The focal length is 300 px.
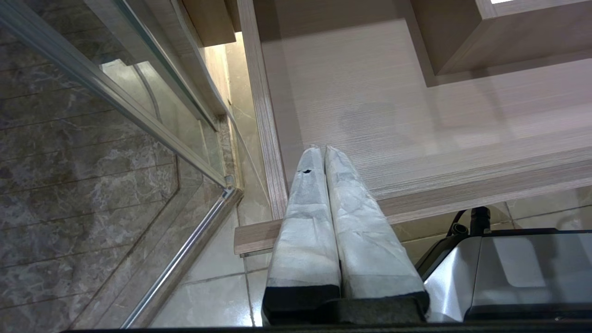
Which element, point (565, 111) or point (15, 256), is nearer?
point (565, 111)

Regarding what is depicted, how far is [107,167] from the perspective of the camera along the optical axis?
64.7cm

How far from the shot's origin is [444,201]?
246 mm

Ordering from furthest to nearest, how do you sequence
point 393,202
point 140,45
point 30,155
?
1. point 30,155
2. point 140,45
3. point 393,202

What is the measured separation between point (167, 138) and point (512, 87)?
1.590 feet

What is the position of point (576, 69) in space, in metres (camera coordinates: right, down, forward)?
(0.423, -0.158, 0.445)

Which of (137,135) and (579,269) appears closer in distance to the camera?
(579,269)

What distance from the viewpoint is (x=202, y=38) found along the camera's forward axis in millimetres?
495

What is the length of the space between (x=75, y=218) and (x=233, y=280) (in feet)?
1.139

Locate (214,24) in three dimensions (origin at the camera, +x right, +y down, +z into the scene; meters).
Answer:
(-0.126, -0.237, 0.471)

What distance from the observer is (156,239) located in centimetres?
59.9

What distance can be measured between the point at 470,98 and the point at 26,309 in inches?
33.76

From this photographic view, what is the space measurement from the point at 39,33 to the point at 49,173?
23.50 inches

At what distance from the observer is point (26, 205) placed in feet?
2.049

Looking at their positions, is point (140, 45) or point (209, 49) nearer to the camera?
point (140, 45)

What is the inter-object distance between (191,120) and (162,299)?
1.150ft

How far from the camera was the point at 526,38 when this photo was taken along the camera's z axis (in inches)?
15.18

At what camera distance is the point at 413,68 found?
443mm

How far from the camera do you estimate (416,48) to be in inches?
17.69

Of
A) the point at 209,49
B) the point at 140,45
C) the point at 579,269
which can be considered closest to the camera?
the point at 140,45

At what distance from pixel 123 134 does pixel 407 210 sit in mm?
650

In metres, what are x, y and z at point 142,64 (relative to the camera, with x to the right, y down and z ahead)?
(-0.169, -0.123, 0.333)

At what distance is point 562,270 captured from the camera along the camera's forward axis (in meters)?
0.388
